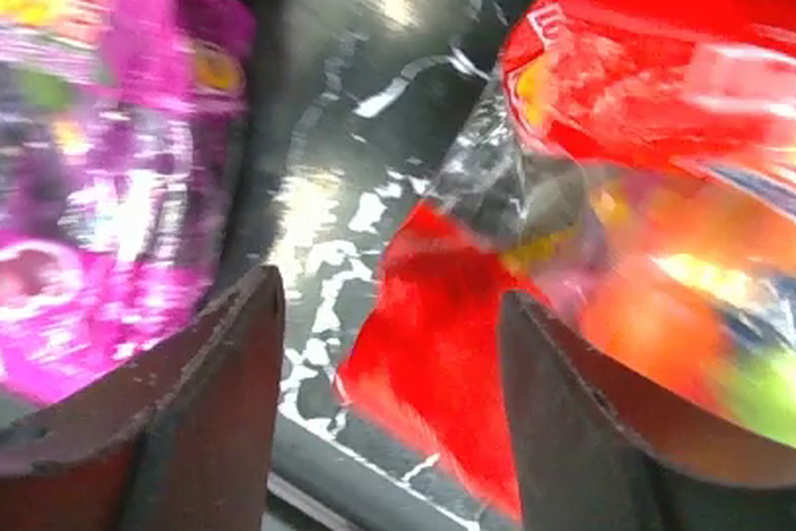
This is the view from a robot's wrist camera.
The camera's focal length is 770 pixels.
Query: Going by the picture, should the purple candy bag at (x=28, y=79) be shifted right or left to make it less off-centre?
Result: Right
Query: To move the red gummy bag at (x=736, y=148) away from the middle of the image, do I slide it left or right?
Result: Right
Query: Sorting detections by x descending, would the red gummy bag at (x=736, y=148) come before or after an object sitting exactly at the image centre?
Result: Before
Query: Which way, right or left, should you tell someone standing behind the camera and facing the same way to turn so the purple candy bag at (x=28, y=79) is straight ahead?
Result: Left
